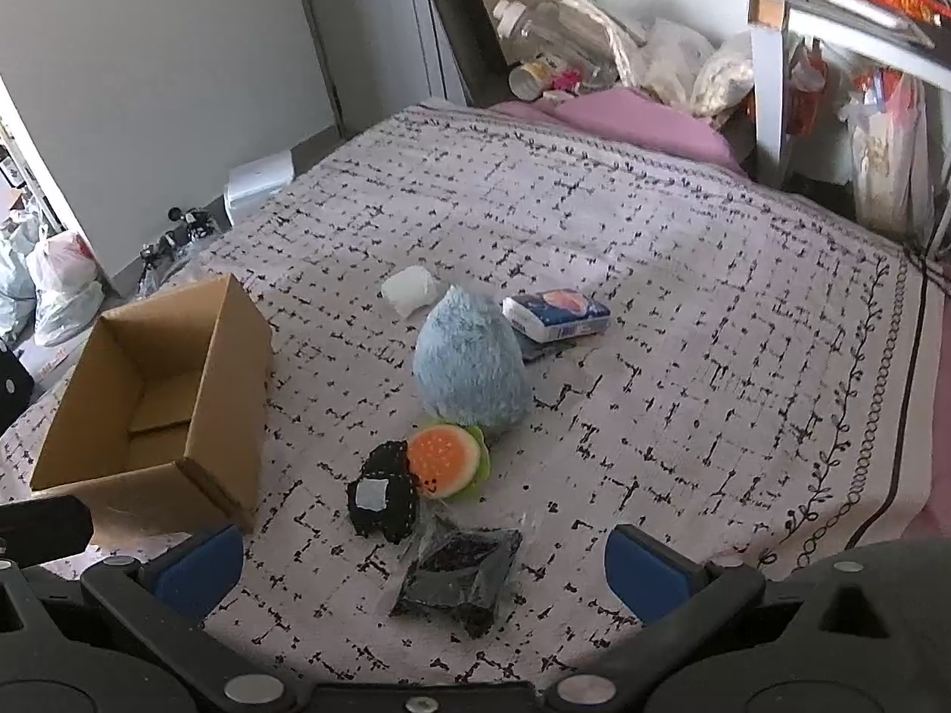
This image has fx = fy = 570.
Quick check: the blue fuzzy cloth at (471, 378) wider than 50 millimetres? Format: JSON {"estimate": true}
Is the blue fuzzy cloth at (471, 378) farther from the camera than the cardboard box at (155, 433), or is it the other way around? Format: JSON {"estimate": "cardboard box"}
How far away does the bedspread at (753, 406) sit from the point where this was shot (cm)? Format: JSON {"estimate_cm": 36.6}
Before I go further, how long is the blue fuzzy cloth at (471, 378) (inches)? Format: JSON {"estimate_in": 3.8}
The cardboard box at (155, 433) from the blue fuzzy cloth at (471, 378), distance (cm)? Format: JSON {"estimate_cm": 30.2}
